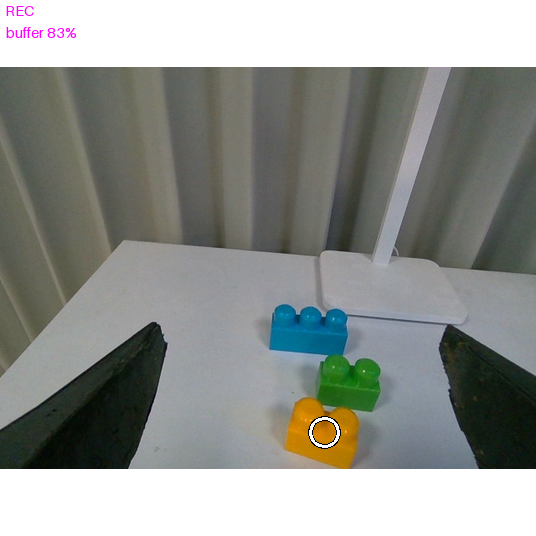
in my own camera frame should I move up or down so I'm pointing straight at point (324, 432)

down

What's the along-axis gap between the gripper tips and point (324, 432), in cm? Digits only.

10.8

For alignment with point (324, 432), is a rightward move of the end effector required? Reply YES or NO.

YES

